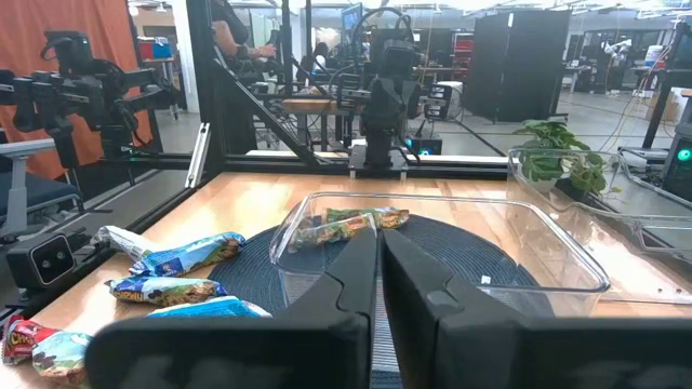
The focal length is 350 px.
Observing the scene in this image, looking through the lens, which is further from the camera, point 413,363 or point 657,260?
point 657,260

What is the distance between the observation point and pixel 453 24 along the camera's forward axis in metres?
3.827

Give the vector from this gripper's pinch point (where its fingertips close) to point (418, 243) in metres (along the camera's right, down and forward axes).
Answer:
(0.092, 0.051, 0.377)

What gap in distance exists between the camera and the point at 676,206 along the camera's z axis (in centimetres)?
269.7

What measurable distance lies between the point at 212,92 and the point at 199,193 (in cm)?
22.0

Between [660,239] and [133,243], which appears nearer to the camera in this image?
[133,243]

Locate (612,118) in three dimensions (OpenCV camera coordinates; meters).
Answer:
(2.959, -0.833, 3.836)

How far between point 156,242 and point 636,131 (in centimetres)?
474.1

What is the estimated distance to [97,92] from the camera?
60.6 cm

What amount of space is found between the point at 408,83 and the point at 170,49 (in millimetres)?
3207

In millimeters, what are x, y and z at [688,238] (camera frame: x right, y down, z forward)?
(479, 63, 485)

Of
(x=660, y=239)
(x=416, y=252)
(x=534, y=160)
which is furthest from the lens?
(x=534, y=160)

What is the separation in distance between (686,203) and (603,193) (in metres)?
3.017

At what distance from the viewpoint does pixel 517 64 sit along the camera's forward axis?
3.839 meters

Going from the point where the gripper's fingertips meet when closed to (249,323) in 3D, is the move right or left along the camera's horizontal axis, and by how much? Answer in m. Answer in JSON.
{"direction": "left", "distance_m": 0.020}

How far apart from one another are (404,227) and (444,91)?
0.792ft

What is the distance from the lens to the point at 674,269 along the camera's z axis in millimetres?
425

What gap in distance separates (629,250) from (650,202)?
120.98 inches

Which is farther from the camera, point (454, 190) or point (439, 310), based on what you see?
point (454, 190)

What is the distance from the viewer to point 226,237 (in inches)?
17.11

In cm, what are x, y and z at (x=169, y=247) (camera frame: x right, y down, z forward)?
(-24.0, 7.4, 47.4)

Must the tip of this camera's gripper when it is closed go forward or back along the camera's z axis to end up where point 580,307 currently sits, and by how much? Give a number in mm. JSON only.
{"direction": "forward", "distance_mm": 139}

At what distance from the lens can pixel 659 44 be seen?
11.472 ft

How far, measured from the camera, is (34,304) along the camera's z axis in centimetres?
35.8

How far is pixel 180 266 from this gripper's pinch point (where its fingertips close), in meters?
0.362

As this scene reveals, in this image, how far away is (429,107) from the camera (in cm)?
59.5

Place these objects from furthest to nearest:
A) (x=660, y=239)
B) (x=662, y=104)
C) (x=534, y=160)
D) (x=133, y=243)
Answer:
(x=662, y=104), (x=534, y=160), (x=660, y=239), (x=133, y=243)
